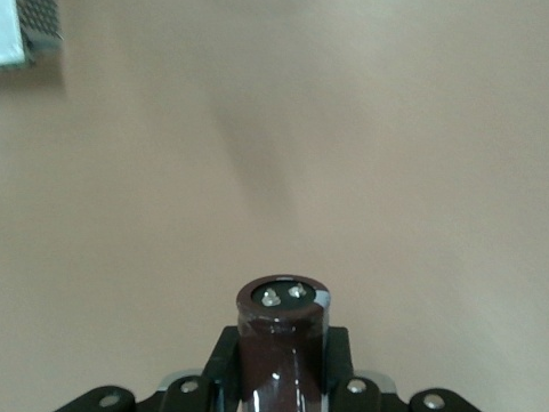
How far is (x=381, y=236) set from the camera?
0.29 meters

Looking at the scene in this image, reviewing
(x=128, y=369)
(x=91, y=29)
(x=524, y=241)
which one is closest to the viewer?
(x=524, y=241)

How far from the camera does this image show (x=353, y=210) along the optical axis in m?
0.29

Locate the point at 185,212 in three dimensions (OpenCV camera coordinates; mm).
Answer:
(-62, 5, 317)

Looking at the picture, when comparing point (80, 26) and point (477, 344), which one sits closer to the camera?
point (477, 344)

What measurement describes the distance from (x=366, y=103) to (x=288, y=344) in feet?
0.62

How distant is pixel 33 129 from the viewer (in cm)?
33.7

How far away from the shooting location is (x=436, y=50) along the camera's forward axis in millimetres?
263

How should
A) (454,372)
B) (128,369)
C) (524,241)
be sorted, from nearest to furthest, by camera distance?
(524,241), (454,372), (128,369)

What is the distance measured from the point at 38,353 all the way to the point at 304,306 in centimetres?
31.1

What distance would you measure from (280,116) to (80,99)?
14.6cm

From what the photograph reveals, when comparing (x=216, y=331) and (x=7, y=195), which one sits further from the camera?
(x=7, y=195)

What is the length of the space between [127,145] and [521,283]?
28.1 cm

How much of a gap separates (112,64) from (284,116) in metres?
0.13

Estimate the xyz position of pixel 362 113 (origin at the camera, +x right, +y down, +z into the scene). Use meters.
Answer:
(0.056, -0.059, 0.278)

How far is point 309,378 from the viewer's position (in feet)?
0.45

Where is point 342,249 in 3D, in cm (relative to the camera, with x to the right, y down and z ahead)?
(4.6, 2.9, 29.4)

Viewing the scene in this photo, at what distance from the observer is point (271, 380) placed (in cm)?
13.6

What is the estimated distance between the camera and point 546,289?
10.45 inches

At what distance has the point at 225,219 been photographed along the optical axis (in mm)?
310

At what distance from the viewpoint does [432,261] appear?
0.920 feet

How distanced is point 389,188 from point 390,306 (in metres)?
0.08

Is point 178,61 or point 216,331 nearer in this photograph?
point 178,61
